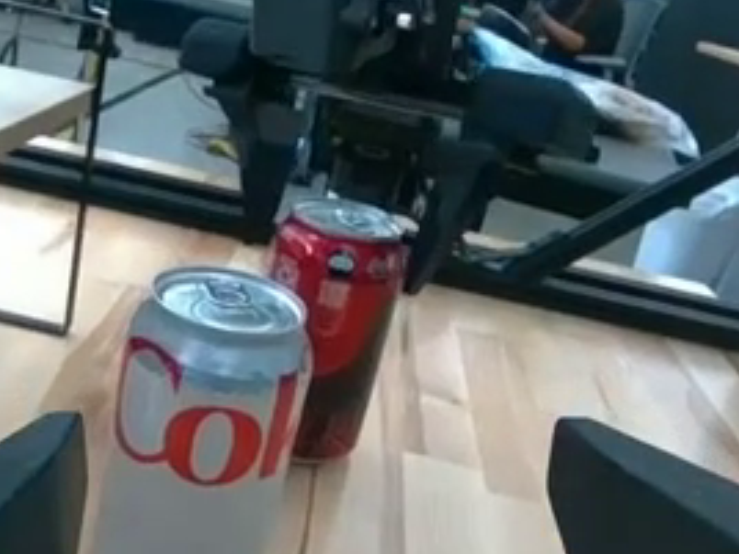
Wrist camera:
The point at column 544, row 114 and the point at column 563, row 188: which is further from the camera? The point at column 563, row 188.
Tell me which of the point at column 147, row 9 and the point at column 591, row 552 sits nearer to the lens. The point at column 591, row 552.
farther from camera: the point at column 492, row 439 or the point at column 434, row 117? The point at column 492, row 439.
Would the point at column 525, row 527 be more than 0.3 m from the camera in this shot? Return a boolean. True
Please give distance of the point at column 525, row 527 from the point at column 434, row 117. 0.205 m.
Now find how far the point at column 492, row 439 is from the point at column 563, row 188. 0.580 m.
